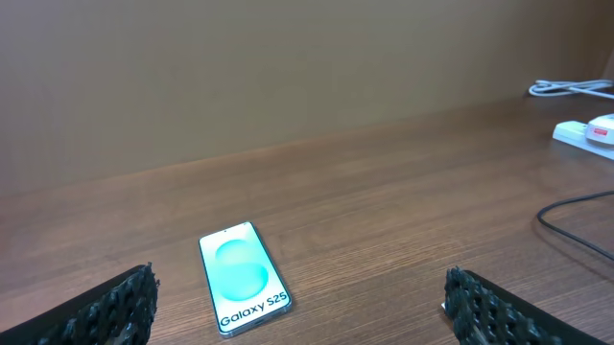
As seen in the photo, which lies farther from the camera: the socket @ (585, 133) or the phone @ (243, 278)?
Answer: The socket is deeper.
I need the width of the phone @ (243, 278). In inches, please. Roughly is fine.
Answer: Something like 3 inches.
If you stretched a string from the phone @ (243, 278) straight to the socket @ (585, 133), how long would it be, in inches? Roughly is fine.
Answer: Best guess: 23 inches.
